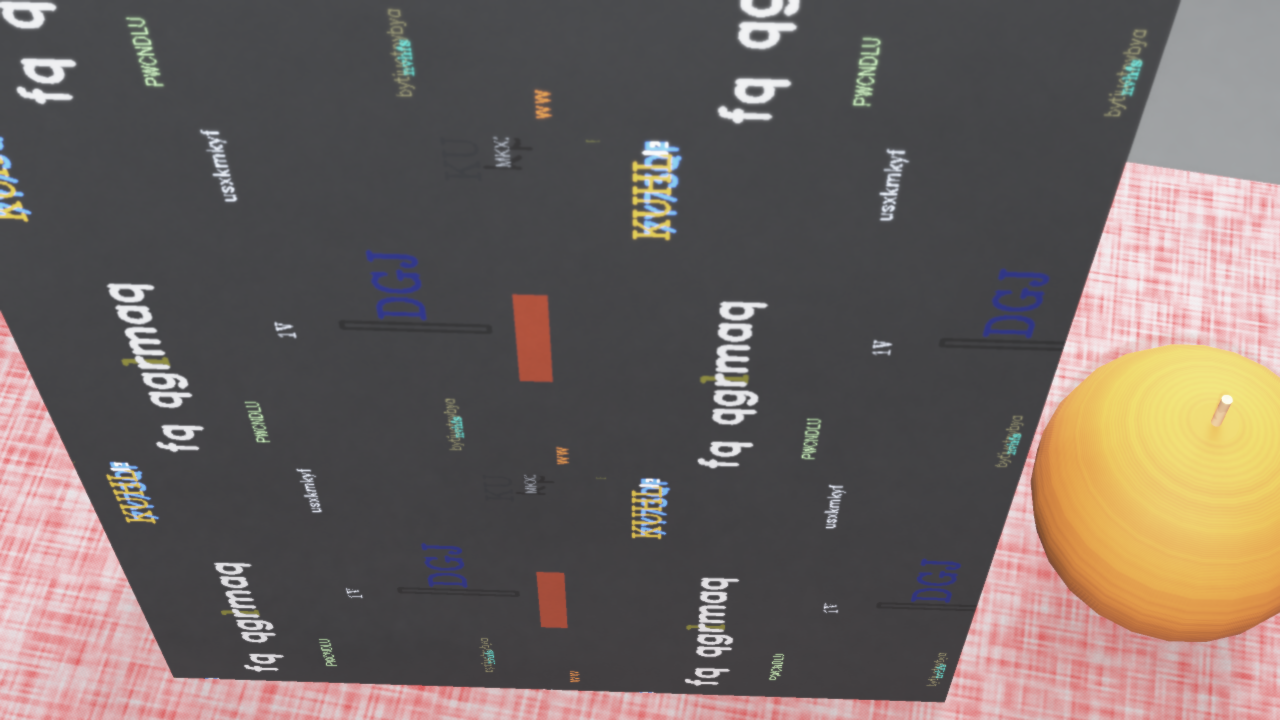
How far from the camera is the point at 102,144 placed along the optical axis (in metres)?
0.326

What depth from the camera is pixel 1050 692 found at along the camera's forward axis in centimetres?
50.8

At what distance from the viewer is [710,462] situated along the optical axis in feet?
1.335

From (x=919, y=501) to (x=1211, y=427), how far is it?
9.4 cm

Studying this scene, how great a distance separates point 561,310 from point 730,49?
77 millimetres

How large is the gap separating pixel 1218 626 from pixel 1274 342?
11.7 cm

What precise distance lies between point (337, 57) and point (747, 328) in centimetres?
9.7

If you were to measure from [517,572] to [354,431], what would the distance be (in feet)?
0.222

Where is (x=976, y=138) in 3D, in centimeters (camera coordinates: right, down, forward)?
(5.3, -3.5, 31.7)

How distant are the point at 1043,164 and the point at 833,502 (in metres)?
0.117

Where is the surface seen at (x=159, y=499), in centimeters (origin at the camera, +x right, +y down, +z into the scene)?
(-10.3, 3.0, 42.8)

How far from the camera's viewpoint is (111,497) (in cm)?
42.8

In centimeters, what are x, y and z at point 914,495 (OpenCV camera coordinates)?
(5.7, 2.8, 41.6)

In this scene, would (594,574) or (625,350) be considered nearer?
(625,350)

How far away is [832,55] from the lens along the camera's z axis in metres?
0.302

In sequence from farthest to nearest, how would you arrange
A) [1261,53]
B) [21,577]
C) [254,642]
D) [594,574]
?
[1261,53] > [21,577] > [254,642] > [594,574]

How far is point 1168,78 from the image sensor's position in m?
1.515

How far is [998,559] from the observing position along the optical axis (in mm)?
528

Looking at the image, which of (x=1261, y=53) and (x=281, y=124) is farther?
(x=1261, y=53)

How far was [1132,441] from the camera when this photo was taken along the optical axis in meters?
0.473

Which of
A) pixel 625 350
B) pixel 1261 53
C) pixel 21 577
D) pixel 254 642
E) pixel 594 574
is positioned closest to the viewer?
pixel 625 350

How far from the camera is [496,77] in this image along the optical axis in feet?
1.012

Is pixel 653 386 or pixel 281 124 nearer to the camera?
pixel 281 124
